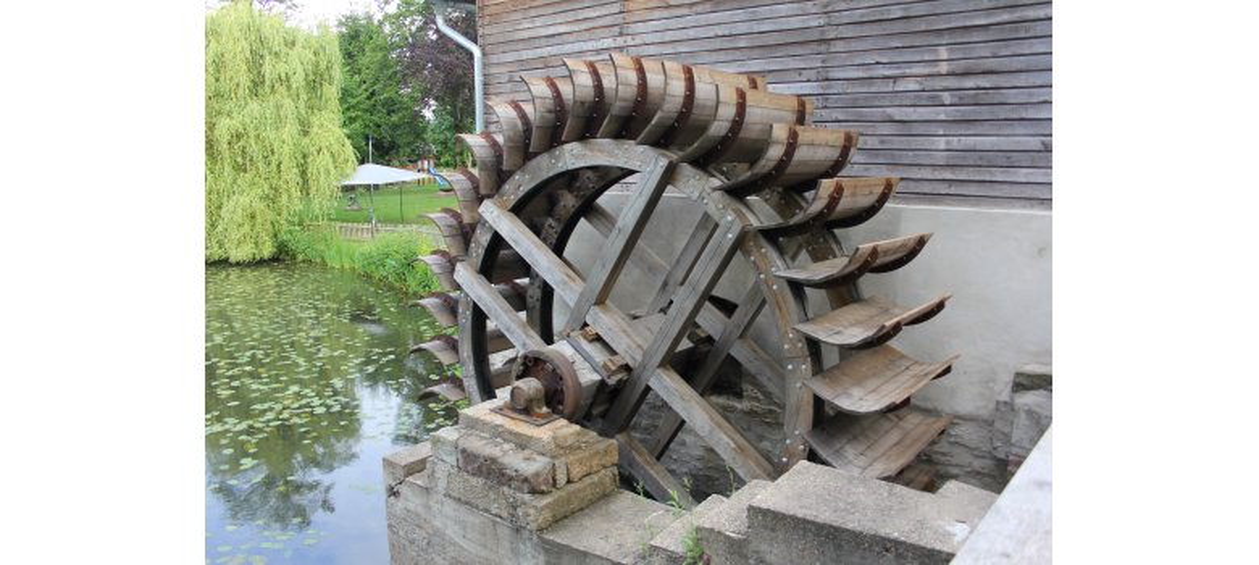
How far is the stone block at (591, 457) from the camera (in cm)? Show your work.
Edge pixels: (557, 461), (614, 439)
True size ~ 23.3 cm
Size in the image = sqrt((614 - 557)**2 + (461 - 439)**2) = 61 px
Focal length ~ 880 px
Depth = focal length * true size / size in the image = 880 * 23.3 / 61 = 336.1 cm
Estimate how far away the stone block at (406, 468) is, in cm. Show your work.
Edge pixels: (382, 474), (431, 452)
True size ~ 23.1 cm
Size in the image = sqrt((431 - 382)**2 + (474 - 452)**2) = 54 px
Depth = focal length * true size / size in the image = 880 * 23.1 / 54 = 376.4 cm
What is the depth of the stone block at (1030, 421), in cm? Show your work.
Edge pixels: (1026, 390), (1020, 461)
True size ~ 31.2 cm
Size in the image = sqrt((1026 - 1020)**2 + (461 - 390)**2) = 71 px
Depth = focal length * true size / size in the image = 880 * 31.2 / 71 = 386.7 cm
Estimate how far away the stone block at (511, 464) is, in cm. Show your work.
Edge pixels: (455, 447), (555, 481)
True size ~ 39.8 cm
Size in the image = sqrt((555 - 455)**2 + (481 - 447)**2) = 106 px
Depth = focal length * true size / size in the image = 880 * 39.8 / 106 = 330.4 cm
